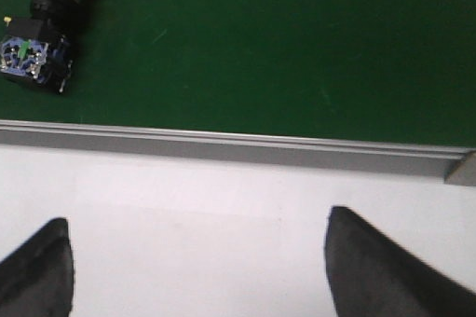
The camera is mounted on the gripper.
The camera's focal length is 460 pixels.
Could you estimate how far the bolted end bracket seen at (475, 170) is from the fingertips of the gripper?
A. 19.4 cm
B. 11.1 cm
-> A. 19.4 cm
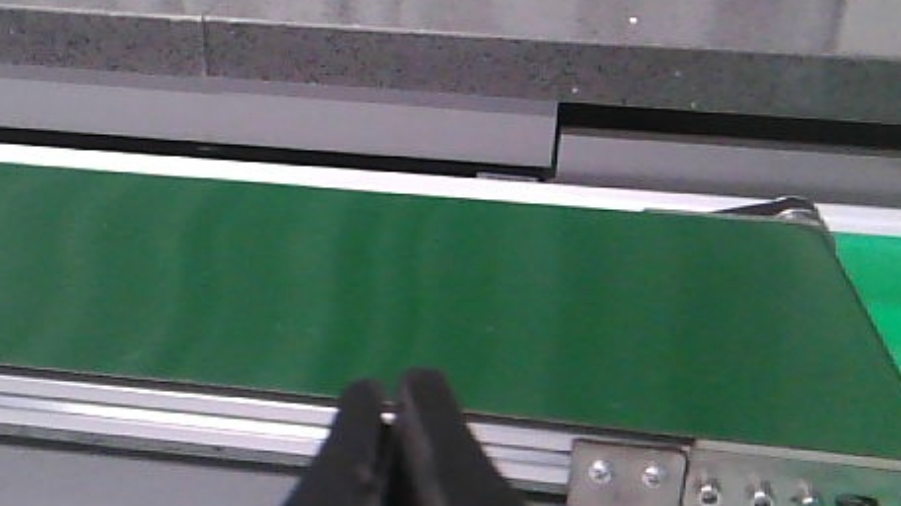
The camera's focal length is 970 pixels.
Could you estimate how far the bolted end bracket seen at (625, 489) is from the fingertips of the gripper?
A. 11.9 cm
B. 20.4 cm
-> B. 20.4 cm
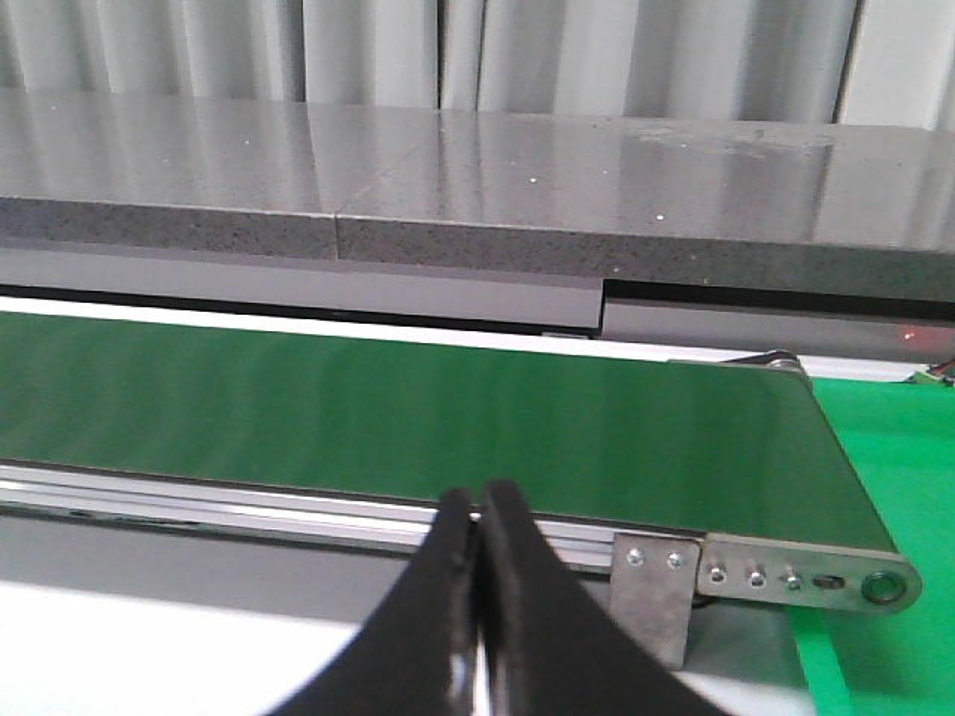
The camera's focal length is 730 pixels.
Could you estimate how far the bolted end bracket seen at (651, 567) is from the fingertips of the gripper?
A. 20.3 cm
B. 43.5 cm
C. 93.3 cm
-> A. 20.3 cm
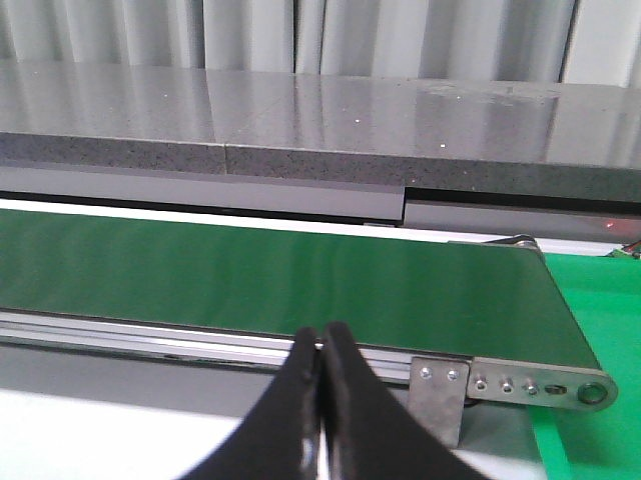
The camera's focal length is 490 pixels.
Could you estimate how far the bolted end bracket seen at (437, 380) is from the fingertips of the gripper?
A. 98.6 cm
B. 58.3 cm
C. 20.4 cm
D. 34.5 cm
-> C. 20.4 cm
